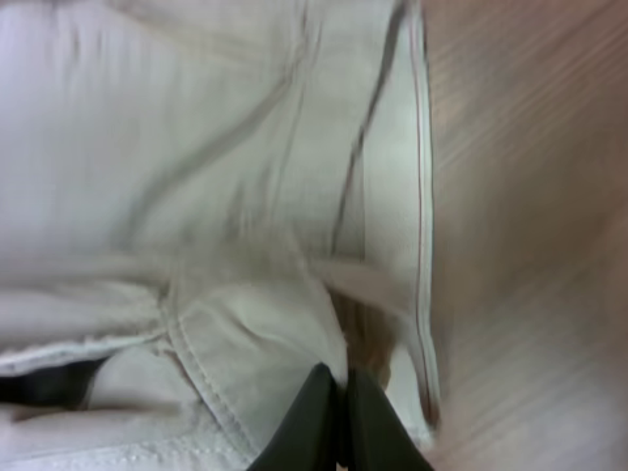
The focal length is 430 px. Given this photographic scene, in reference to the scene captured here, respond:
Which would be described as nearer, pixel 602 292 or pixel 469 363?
pixel 602 292

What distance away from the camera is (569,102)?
21.4 centimetres

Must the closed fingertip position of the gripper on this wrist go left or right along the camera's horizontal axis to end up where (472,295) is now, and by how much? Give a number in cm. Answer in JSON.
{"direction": "right", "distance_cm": 8.7}

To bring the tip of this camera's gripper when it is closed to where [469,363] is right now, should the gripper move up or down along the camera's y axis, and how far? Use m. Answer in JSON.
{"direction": "down", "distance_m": 0.041}

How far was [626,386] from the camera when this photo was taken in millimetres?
220

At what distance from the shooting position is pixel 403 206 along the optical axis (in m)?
0.24

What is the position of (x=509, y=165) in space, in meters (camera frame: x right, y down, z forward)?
(0.108, -0.039, 0.227)

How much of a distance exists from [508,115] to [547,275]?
9.1 cm

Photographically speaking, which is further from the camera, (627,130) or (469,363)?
(469,363)

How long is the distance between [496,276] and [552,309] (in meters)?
0.04

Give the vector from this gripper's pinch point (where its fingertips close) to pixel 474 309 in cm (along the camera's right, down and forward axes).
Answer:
(8.8, 0.9, 14.7)

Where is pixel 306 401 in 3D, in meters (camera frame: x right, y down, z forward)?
(-0.001, 0.029, 0.074)

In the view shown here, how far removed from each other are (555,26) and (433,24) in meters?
0.06

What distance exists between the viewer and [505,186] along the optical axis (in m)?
0.23

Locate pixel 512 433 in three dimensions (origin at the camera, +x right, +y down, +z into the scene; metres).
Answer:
(0.117, 0.117, 0.242)

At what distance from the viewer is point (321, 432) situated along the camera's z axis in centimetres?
6.4

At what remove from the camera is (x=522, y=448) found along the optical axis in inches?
9.51

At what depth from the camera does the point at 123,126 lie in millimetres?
292

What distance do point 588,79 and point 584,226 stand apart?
0.08 meters

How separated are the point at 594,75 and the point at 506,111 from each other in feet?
0.15

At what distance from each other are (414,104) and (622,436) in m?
0.22

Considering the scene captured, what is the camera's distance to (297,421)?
67 mm

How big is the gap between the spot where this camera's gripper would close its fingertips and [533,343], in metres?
0.18

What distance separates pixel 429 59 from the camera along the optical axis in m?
0.23
